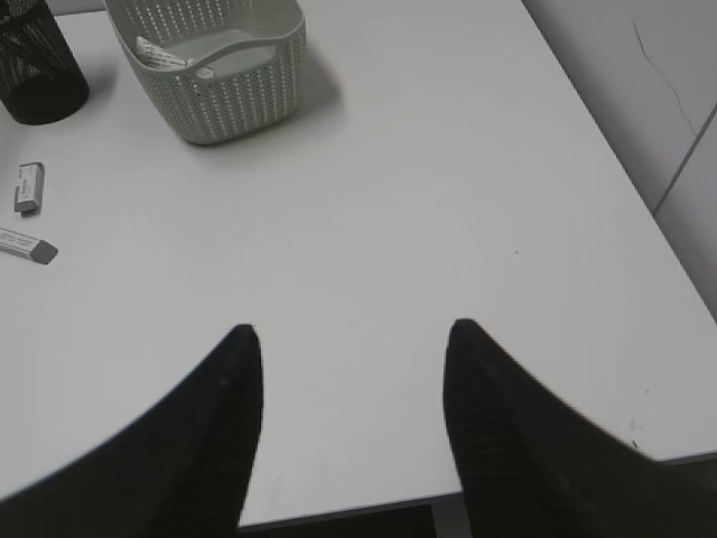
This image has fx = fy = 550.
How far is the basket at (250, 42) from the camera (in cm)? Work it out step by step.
Real size ≈ 13.4 cm
Edge pixels: (134, 72), (300, 72)
Size in the image = 300 - 134 = 166 px
Depth = focal length · real size / size in the image = 550 · 13.4 / 166 = 44.4 cm
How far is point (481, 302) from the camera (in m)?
0.39
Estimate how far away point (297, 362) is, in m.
0.37
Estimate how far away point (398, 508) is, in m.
0.32
